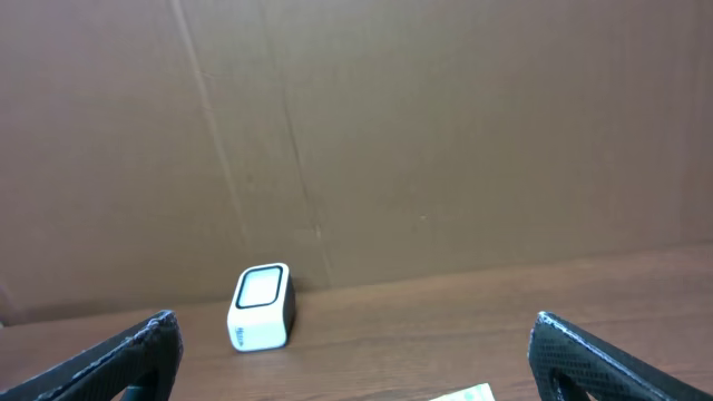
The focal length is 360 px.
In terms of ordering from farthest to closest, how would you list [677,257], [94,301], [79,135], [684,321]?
[94,301] > [79,135] > [677,257] > [684,321]

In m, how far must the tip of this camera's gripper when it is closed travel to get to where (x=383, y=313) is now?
0.525

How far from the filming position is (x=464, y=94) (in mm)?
578

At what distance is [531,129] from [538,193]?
4.32 inches

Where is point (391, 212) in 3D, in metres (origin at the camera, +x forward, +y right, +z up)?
(0.653, 0.069, -0.024)

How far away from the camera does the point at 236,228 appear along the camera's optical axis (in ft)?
2.296

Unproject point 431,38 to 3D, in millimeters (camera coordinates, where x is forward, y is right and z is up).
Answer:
(559, 122, 249)

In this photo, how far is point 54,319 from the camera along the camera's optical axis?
825mm

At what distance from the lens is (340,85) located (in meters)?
0.597

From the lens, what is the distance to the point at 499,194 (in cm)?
62.0

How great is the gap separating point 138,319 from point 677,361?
2.879ft

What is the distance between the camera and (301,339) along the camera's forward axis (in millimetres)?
572

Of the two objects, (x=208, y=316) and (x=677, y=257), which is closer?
(x=677, y=257)

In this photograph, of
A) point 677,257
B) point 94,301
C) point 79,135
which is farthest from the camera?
point 94,301

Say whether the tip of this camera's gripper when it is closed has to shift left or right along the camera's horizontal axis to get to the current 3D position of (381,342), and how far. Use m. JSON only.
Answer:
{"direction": "right", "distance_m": 0.042}

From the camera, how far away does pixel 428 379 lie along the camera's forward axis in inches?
17.40

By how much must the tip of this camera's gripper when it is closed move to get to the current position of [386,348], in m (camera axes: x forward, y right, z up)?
(0.418, 0.047, -0.178)

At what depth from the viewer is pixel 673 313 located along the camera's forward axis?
1.526ft

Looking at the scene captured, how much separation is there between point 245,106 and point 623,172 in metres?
0.641

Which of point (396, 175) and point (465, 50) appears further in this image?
point (396, 175)

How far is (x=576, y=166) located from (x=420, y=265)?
31.2cm

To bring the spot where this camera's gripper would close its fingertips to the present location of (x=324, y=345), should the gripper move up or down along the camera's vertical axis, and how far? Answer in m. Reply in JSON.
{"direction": "down", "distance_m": 0.187}

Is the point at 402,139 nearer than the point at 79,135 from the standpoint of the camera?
Yes

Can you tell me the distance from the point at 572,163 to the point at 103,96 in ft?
2.719

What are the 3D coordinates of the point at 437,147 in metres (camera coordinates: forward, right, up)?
(0.609, 0.142, 0.086)

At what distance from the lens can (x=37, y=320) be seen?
833mm

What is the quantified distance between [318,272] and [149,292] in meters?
0.377
